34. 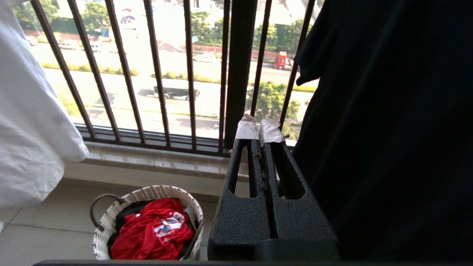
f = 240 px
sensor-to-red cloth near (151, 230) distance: 76.4 centimetres.
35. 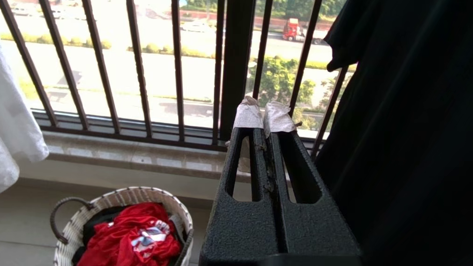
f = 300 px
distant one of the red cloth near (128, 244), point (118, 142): Point (118, 142).
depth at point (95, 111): 135.3 centimetres.
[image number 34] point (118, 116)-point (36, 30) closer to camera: Point (36, 30).
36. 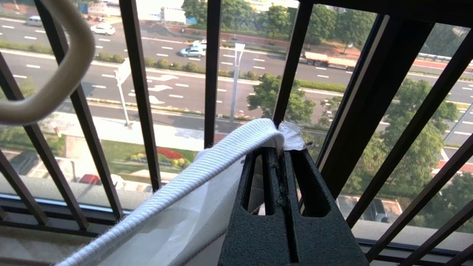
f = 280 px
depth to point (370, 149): 54.9 centimetres.
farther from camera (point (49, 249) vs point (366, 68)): Point (49, 249).
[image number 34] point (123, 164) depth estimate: 131.0 centimetres.
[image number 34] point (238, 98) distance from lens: 95.3 centimetres.
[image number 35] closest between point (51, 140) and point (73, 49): Point (73, 49).
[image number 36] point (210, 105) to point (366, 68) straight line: 25.2 centimetres.
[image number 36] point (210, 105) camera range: 46.7 centimetres.
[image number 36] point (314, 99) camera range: 48.9 centimetres.
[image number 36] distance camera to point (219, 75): 44.1 centimetres.
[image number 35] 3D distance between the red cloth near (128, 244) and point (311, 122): 86.4 centimetres.
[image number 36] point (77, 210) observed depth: 70.0 centimetres.
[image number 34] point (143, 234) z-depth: 77.0 centimetres.
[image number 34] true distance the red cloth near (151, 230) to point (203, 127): 66.7 centimetres.
